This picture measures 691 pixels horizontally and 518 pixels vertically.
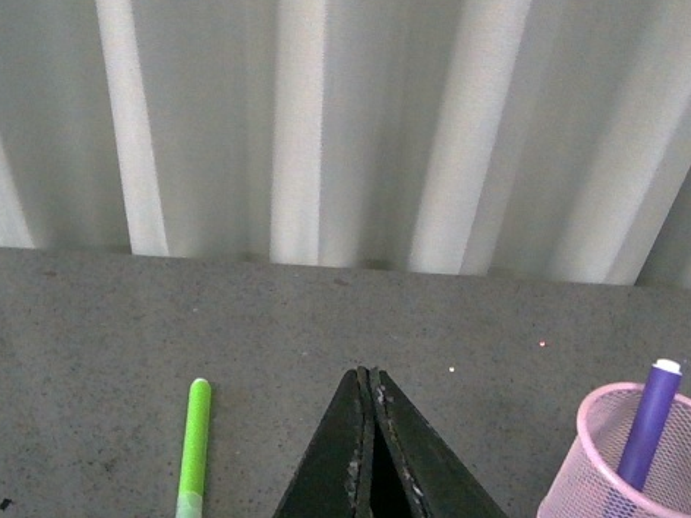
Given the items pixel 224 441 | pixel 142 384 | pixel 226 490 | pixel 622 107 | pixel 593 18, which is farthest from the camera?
pixel 622 107

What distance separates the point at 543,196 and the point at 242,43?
1.080ft

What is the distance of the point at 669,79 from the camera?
20.02 inches

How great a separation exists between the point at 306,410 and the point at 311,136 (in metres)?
0.234

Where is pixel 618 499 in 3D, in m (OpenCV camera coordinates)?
(0.136, 0.121, 0.298)

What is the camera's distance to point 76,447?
1.260 feet

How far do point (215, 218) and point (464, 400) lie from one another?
0.990 ft

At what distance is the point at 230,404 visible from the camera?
1.413ft

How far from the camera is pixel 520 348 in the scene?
0.523 m

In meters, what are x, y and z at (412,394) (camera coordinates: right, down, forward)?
(0.052, 0.106, 0.461)

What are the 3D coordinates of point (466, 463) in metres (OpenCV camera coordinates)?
(0.084, 0.142, 0.411)

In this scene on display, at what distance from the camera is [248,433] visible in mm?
410

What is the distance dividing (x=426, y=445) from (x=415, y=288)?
1.683 feet

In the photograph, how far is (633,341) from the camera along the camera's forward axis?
1.796 ft

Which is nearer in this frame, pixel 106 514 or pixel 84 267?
pixel 106 514

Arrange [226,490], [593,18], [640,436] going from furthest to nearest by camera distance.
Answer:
[593,18] → [226,490] → [640,436]

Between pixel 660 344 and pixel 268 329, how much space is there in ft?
1.172

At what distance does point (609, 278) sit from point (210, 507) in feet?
1.519

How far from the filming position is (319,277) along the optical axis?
58.8 cm

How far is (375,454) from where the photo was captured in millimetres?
80

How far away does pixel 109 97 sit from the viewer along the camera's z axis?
0.523m

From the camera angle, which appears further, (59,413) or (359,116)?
(359,116)

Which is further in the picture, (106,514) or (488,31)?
(488,31)
